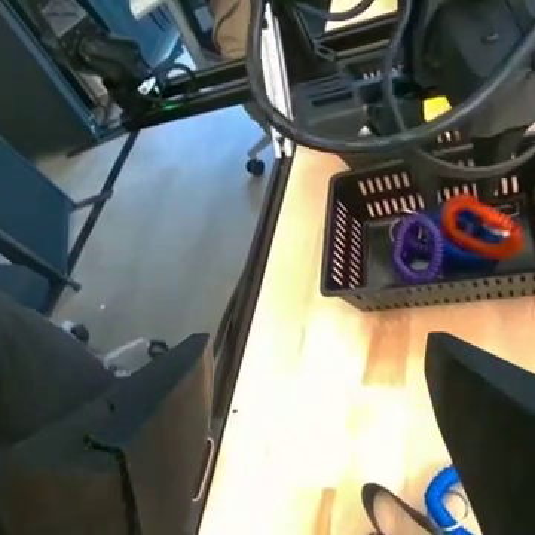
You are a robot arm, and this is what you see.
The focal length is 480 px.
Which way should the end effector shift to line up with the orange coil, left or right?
right
